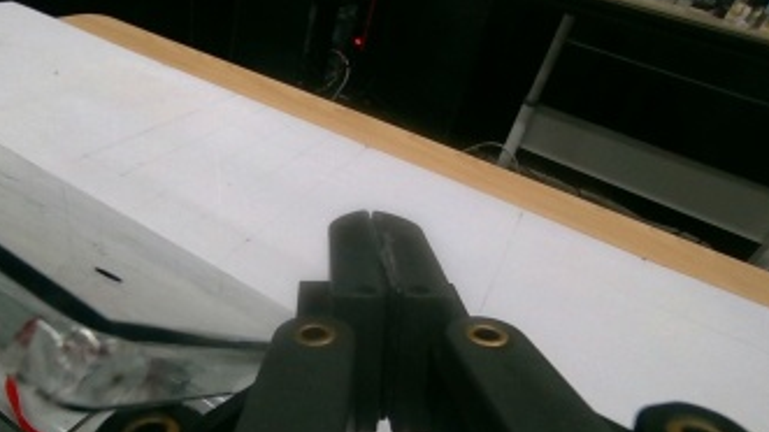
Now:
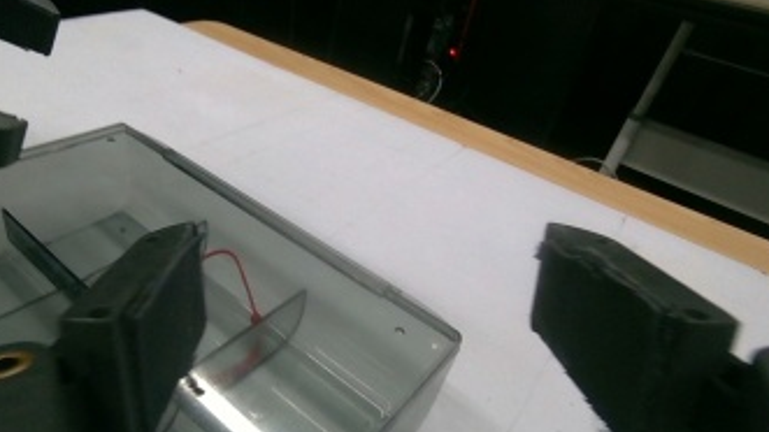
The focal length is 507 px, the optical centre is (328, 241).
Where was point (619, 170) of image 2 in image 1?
[518, 153]
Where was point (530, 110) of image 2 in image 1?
[435, 98]
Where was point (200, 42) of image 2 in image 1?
[81, 40]
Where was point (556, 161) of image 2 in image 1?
[457, 156]
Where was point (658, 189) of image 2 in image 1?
[553, 170]
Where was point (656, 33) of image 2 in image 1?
[543, 24]
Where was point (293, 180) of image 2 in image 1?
[187, 193]
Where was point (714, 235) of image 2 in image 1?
[601, 223]
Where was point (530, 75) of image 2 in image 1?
[433, 64]
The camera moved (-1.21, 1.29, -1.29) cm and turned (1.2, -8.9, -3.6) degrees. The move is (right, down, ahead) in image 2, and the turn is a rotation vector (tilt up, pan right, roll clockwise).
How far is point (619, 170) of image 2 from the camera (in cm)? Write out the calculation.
In image 1: (518, 153)
Lens distortion: small
Corrected for the turn = (518, 153) rotated by (-1.2, 8.9, 3.6) degrees = (619, 173)
Shift in y = 173 - 170 = 3 px, too small to triangulate
Estimated depth ≈ 150.2 cm
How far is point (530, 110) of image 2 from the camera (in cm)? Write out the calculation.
In image 1: (435, 98)
Lens distortion: small
Corrected for the turn = (435, 98) rotated by (-1.2, 8.9, 3.6) degrees = (529, 113)
Shift in y = 113 - 110 = 3 px, too small to triangulate
Estimated depth ≈ 160.6 cm
